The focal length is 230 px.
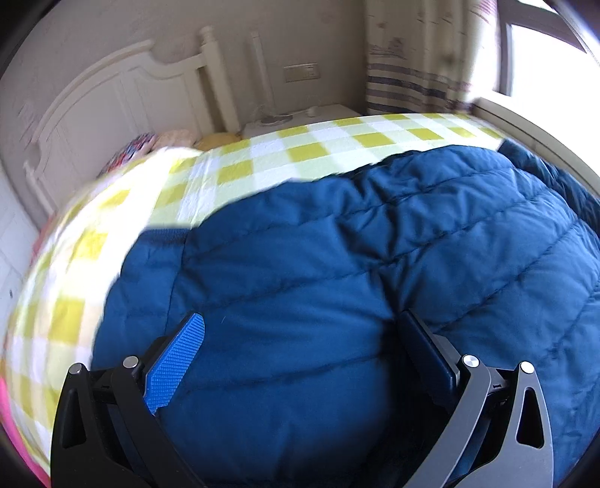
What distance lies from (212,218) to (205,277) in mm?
57

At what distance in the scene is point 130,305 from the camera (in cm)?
12.9

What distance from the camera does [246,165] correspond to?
327mm

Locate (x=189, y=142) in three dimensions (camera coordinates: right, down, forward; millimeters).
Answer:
(-495, -471, 863)

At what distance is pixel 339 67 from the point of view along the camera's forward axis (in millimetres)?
863

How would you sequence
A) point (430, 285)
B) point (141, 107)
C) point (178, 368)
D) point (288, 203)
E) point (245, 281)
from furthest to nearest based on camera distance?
point (141, 107), point (288, 203), point (245, 281), point (430, 285), point (178, 368)

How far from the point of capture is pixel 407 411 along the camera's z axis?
8.7 centimetres

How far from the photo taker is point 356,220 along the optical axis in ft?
0.453

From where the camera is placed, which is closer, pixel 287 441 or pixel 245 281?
pixel 287 441

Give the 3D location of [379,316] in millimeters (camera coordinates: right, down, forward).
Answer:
(39, 33, 107)

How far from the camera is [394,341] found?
4.12 inches

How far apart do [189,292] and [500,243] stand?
0.194 meters

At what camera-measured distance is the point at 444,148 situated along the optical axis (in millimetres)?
172

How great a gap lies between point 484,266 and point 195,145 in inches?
42.26

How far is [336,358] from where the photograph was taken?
10.0 centimetres

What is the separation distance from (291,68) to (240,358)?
3.788 ft

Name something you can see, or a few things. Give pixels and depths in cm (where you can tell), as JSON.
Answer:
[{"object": "headboard", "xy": [113, 98]}, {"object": "blue coat", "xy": [338, 263], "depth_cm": 12.5}, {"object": "bed", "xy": [300, 150], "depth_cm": 33.1}, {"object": "curtain", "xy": [413, 68], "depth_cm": 59.8}]

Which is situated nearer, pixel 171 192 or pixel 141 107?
pixel 171 192
